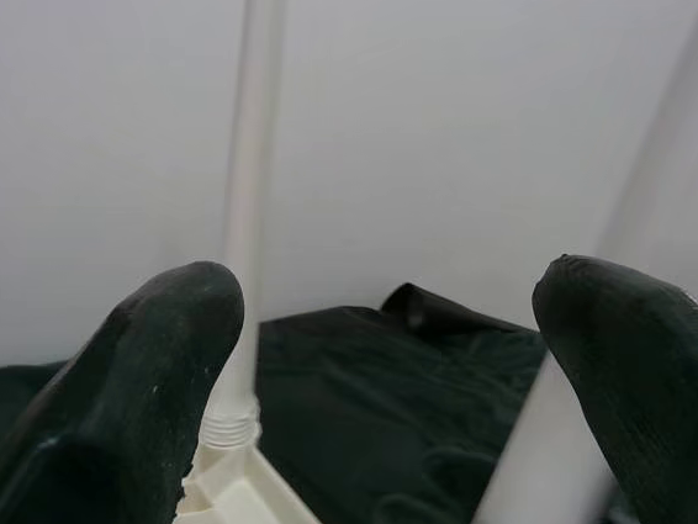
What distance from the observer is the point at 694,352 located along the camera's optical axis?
0.063 m

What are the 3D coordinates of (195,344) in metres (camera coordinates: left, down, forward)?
(0.023, 0.012, 0.074)

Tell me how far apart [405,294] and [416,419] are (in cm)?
27.2

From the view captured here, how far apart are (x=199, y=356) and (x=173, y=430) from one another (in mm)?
12

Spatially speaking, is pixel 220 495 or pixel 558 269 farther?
pixel 220 495

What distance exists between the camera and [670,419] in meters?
0.064

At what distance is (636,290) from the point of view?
77 mm

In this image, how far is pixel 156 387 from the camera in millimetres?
62

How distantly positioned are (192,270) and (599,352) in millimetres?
70

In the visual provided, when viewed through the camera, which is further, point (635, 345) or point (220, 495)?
point (220, 495)

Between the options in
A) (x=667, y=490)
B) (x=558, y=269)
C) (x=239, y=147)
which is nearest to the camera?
(x=667, y=490)

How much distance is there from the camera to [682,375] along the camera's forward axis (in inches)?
2.48

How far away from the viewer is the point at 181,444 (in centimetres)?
7.1

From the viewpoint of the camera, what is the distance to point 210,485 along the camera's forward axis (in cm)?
35.1

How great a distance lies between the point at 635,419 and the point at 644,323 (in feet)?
0.045

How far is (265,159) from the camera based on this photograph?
32.4 centimetres

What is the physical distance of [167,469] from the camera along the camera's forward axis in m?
0.066

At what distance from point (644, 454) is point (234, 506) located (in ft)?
1.101

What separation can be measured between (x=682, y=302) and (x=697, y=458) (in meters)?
0.022

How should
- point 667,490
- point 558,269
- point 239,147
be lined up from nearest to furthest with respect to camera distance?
point 667,490 → point 558,269 → point 239,147

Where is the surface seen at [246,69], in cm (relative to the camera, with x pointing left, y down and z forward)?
(6.3, -11.7, 30.0)

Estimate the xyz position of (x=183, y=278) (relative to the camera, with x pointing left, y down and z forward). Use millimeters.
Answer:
(28, 3, 84)
